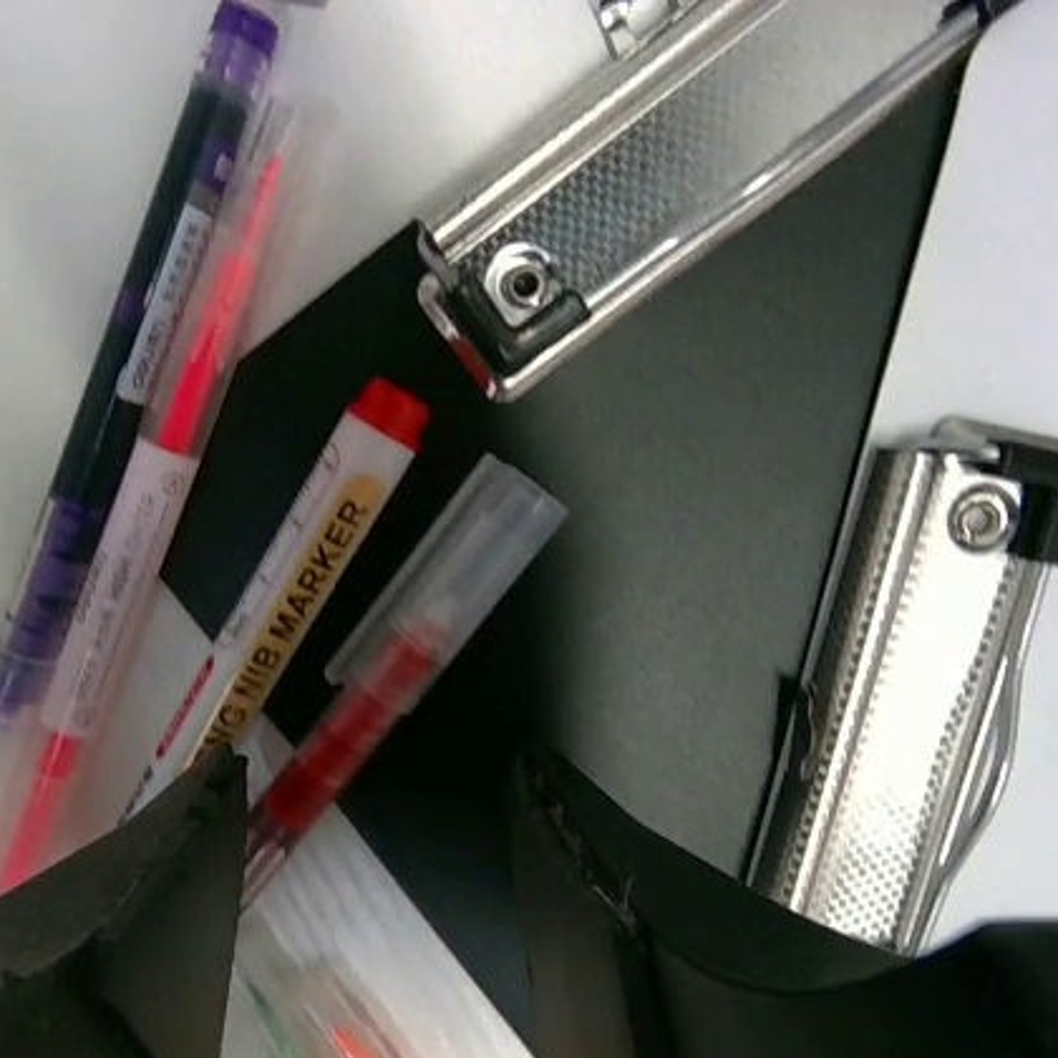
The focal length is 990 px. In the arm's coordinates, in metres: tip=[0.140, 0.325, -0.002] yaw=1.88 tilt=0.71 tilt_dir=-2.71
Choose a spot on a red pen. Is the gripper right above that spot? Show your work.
Red pen: pixel (401, 643)
Where the gripper would land: (379, 753)
Error right in the picture ≈ 0.004 m
Error up in the picture ≈ 0.018 m
Picture right, in the arm's axes = (cos(yaw), sin(yaw)) = (cos(1.88), sin(1.88)) = (-0.304, 0.953)
Picture up, in the arm's axes = (-sin(yaw), cos(yaw)) = (-0.953, -0.304)
Move = error right × picture right + error up × picture up = 0.004 × (-0.304, 0.953) + 0.018 × (-0.953, -0.304) = (-0.018, -0.002) m
New position = tip + move = (0.140, 0.325) + (-0.018, -0.002) = (0.122, 0.323) m
Length of the move = √((-0.018)² + (-0.002)²) = 0.018 m
Lined up (within 0.02 m)? 0.018 < 0.02, so yes
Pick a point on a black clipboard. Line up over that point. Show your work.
Black clipboard: pixel (678, 555)
Where the gripper would land: (379, 753)
Error right in the picture ≈ 0.046 m
Error up in the picture ≈ 0.032 m
Picture right, in the arm's axes = (cos(yaw), sin(yaw)) = (cos(1.88), sin(1.88)) = (-0.304, 0.953)
Picture up, in the arm's axes = (-sin(yaw), cos(yaw)) = (-0.953, -0.304)
Move = error right × picture right + error up × picture up = 0.046 × (-0.304, 0.953) + 0.032 × (-0.953, -0.304) = (-0.044, 0.034) m
New position = tip + move = (0.140, 0.325) + (-0.044, 0.034) = (0.096, 0.359) m
Length of the move = √((-0.044)² + 0.034²) = 0.056 m
Lined up before moving (within 0.02 m)? 0.056 ≥ 0.02, so no
